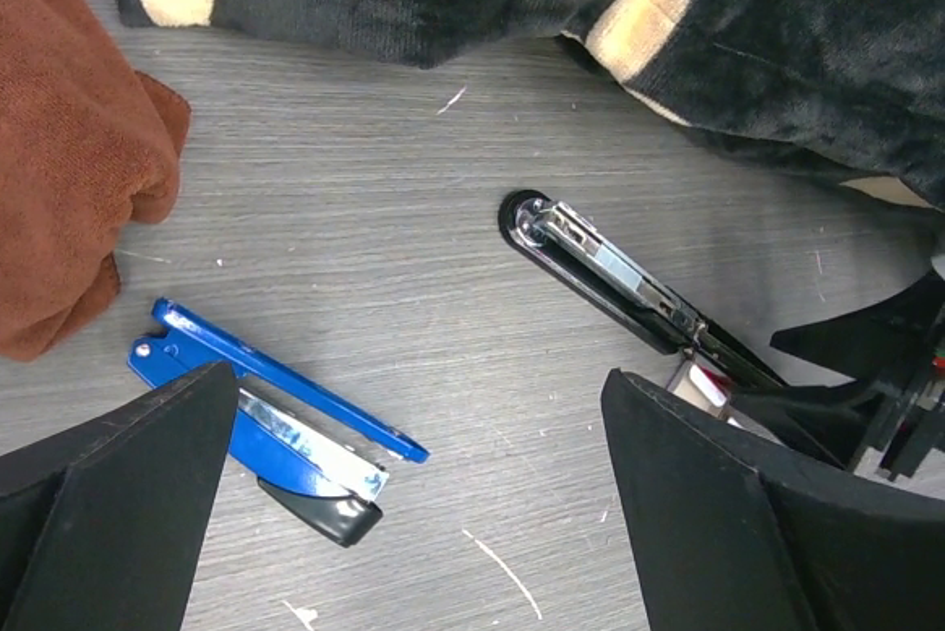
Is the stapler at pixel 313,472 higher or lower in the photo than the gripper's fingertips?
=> The stapler at pixel 313,472 is lower in the photo.
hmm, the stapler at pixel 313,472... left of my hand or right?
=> Left.
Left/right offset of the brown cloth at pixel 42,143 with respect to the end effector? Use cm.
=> Should be 12.7 centimetres to the left.
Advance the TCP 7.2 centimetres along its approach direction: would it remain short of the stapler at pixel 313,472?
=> no
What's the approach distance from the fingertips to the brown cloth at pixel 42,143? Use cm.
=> 9.3 centimetres forward.
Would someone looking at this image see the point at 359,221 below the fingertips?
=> No.
